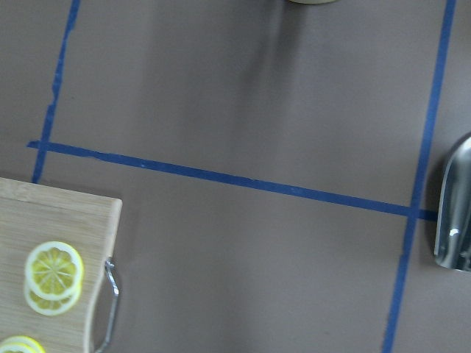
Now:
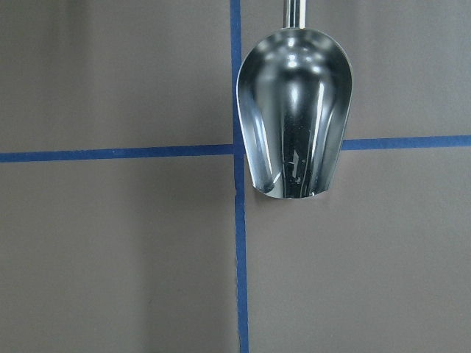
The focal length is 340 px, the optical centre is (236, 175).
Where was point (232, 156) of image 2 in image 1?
[405, 218]
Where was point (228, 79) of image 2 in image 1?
[414, 146]
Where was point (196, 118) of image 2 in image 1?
[377, 175]
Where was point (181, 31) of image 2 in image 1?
[379, 93]
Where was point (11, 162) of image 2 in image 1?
[187, 176]
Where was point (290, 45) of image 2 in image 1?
out of view
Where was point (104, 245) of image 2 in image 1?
[264, 274]
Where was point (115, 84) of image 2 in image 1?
[306, 127]
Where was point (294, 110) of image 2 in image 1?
out of view
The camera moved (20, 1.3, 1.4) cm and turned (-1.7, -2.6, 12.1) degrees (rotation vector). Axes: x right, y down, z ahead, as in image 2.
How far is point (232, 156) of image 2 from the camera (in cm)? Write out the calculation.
Match in image 1: (405, 218)
Lens distortion: small
Without the rotation = (405, 218) rotated by (1.7, 2.6, -12.1) degrees = (429, 170)
Shift in x = 429 - 232 = 197 px
Pixels from centre = 429 - 236 = 193 px
Depth = (focal length * move right - pixels from centre * move ahead) / shift = (340 * 20 - 193 * 1.4) / 197 = (6800 - 270.2) / 197 = 6529.8 / 197 = 33.1 cm
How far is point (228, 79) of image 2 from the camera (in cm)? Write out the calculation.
Match in image 1: (414, 146)
Lens distortion: small
Without the rotation = (414, 146) rotated by (1.7, 2.6, -12.1) degrees = (423, 96)
Shift in x = 423 - 228 = 195 px
Pixels from centre = 423 - 236 = 187 px
Depth = (focal length * move right - pixels from centre * move ahead) / shift = (340 * 20 - 187 * 1.4) / 195 = (6800 - 261.8) / 195 = 6538.2 / 195 = 33.5 cm
